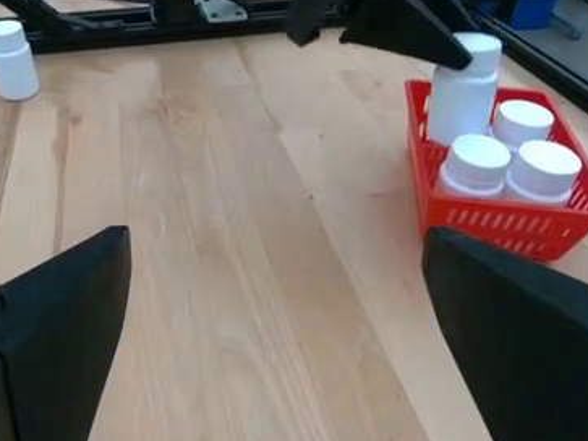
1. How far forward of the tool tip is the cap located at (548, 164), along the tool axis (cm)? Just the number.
20.7
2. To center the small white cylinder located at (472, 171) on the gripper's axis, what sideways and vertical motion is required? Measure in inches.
right 5.8, down 2.7
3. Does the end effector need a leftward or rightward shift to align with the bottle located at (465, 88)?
right
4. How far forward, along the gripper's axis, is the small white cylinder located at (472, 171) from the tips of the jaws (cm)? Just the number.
21.2
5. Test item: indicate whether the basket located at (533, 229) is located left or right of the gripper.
right
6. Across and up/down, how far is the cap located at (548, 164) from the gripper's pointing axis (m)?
right 0.192, down 0.063
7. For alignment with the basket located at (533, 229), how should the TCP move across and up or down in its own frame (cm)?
right 18.6, down 10.3
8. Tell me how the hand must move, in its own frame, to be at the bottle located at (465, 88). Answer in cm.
right 14.6, down 2.1, forward 23.7
